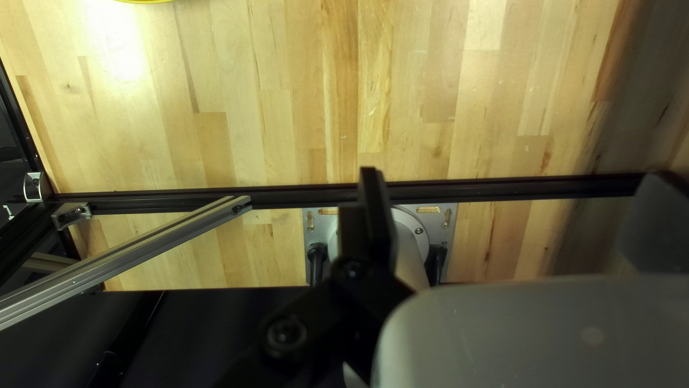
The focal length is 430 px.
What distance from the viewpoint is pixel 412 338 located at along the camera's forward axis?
70 millimetres

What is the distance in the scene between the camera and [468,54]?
0.444 m

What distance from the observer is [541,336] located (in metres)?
0.069

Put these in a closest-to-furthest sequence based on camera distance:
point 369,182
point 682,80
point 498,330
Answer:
point 498,330
point 369,182
point 682,80

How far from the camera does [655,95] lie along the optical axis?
1.555 feet

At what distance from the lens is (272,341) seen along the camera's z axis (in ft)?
0.296

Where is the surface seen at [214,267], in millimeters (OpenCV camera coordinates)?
(-173, 98, 571)

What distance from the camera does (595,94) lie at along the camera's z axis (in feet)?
1.544

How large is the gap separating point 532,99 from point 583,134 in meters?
0.077

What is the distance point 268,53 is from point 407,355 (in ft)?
1.353

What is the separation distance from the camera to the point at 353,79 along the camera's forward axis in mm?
452

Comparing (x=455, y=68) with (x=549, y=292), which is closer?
(x=549, y=292)

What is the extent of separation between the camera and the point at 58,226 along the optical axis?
471 mm

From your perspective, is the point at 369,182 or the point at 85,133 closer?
the point at 369,182

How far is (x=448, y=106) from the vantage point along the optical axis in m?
0.471

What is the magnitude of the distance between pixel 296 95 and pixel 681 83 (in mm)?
400

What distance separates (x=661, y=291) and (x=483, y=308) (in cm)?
3.2

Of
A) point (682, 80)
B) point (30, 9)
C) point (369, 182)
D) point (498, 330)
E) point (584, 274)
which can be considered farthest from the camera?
point (584, 274)

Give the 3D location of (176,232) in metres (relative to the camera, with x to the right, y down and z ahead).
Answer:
(-0.172, 0.039, 0.438)

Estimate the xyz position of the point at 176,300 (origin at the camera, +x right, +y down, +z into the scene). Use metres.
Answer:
(-0.342, 0.216, 0.868)

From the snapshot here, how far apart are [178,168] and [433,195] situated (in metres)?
0.299

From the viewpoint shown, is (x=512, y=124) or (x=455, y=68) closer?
(x=455, y=68)

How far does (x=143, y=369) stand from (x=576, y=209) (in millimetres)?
711
